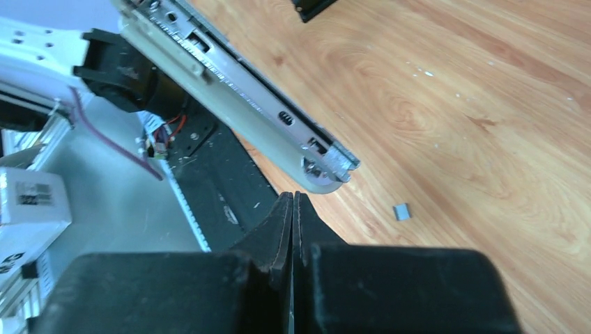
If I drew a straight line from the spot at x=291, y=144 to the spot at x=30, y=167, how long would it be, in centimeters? They're about 79 cm apart.
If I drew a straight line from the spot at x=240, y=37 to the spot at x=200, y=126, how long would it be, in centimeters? They're about 15 cm apart.
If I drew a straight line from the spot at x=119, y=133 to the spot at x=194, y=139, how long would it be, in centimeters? They're about 22 cm apart.
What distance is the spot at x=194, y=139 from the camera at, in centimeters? The spot at x=194, y=139 sits about 45 cm away.
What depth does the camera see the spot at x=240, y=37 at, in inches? It's roughly 18 in from the lens.
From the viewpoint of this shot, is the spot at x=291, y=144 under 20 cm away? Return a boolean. true
